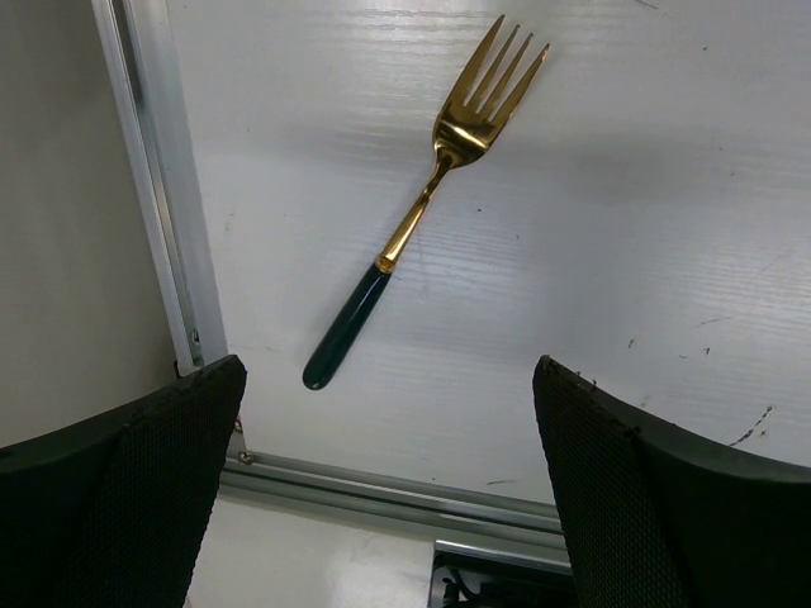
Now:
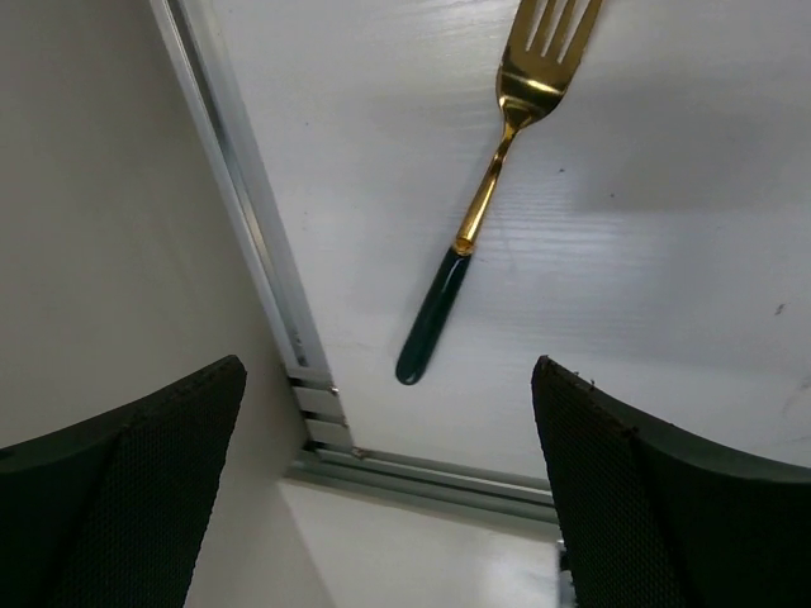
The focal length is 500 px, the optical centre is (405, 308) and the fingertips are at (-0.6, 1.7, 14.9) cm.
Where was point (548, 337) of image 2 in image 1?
[448, 353]
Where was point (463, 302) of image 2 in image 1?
[377, 316]
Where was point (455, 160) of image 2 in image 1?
[387, 187]
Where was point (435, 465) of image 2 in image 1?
[321, 469]
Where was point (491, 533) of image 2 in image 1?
[372, 535]
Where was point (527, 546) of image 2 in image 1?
[406, 546]
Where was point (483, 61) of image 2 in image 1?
[425, 106]
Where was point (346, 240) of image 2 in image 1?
[270, 244]
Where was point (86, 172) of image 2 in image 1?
out of view
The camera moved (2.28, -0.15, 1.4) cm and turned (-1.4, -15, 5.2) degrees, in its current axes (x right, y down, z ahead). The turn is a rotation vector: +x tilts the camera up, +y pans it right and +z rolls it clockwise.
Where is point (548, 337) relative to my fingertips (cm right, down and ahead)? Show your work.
Same point in image 1: (448, 353)
Lens distortion: small
With the camera's turn undone = (448, 353) rotated by (1.4, 15, -5.2) degrees = (589, 332)
Disparity in x = 589 - 548 = 41 px
Pixels from centre = 589 - 405 = 184 px
Depth = (focal length · move right - pixels from centre · move ahead) / disparity = (500 · 2.28 - 184 · 1.4) / 41 = (1140 - 257.6) / 41 = 882.4 / 41 = 21.5 cm
Right of the camera = (x - centre x) · depth / focal length = (548 - 405) · 21.5 / 500 = 6.1 cm
Down from the camera = (y - centre y) · depth / focal length = (337 - 308) · 21.5 / 500 = 1.2 cm
Offset = (right, down, depth) - fingertips = (6.1, 1.2, 21.5) - (-0.6, 1.7, 14.9) = (6.7, -0.5, 6.6) cm
Between the fingers? no
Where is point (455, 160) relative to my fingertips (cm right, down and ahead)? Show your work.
Same point in image 1: (387, 187)
Lens distortion: small
With the camera's turn undone = (387, 187) rotated by (1.4, 15, -5.2) degrees = (508, 167)
Disparity in x = 508 - 455 = 53 px
Pixels from centre = 508 - 405 = 103 px
Depth = (focal length · move right - pixels from centre · move ahead) / disparity = (500 · 2.28 - 103 · 1.4) / 53 = (1140 - 144.2) / 53 = 995.8 / 53 = 18.8 cm
Right of the camera = (x - centre x) · depth / focal length = (455 - 405) · 18.8 / 500 = 1.9 cm
Down from the camera = (y - centre y) · depth / focal length = (160 - 308) · 18.8 / 500 = -5.6 cm
Offset = (right, down, depth) - fingertips = (1.9, -5.6, 18.8) - (-0.6, 1.7, 14.9) = (2.5, -7.3, 3.9) cm
Between the fingers? no
